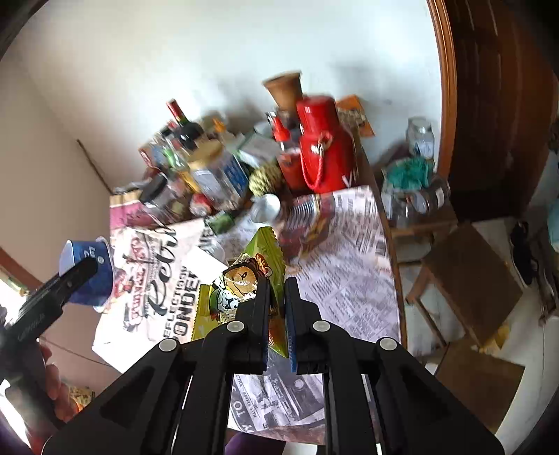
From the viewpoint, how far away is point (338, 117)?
30.9cm

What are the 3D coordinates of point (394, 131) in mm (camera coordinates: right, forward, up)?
(413, 591, 340)

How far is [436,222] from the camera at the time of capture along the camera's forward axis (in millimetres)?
549

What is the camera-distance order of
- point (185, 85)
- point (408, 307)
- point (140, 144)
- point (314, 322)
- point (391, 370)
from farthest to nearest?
point (408, 307), point (140, 144), point (185, 85), point (314, 322), point (391, 370)

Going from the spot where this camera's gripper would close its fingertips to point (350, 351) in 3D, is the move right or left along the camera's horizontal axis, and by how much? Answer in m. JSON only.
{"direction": "right", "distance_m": 0.026}

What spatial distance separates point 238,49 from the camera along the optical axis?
0.45 m

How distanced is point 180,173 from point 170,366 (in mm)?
563

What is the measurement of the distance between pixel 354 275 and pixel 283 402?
219 millimetres

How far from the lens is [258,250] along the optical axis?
13.8 cm

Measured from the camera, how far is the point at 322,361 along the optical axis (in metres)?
0.07

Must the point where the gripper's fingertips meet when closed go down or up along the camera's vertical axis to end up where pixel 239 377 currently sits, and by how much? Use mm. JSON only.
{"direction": "down", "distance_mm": 189}

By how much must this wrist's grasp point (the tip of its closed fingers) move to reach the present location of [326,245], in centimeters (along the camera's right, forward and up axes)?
(9.2, 23.9, 1.3)

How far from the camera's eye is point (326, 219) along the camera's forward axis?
0.40 meters

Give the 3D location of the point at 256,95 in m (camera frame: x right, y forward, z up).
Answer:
(-0.052, 0.571, 0.420)

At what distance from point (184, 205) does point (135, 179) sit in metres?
0.58

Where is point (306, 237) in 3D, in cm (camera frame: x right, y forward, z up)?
(6.1, 39.4, -1.0)

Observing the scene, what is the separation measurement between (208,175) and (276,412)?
0.46m

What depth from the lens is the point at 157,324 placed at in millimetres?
394

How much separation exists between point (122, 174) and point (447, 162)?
4.800 ft

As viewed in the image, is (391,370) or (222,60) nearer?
(391,370)

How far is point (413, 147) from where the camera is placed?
55.7 centimetres

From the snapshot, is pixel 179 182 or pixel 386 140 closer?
pixel 179 182

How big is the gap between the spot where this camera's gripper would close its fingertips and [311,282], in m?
0.22

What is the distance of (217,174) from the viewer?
1.482 feet

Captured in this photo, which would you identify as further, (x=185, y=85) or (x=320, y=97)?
(x=185, y=85)

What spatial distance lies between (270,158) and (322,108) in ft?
0.78

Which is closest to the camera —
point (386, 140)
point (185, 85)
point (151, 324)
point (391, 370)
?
point (391, 370)
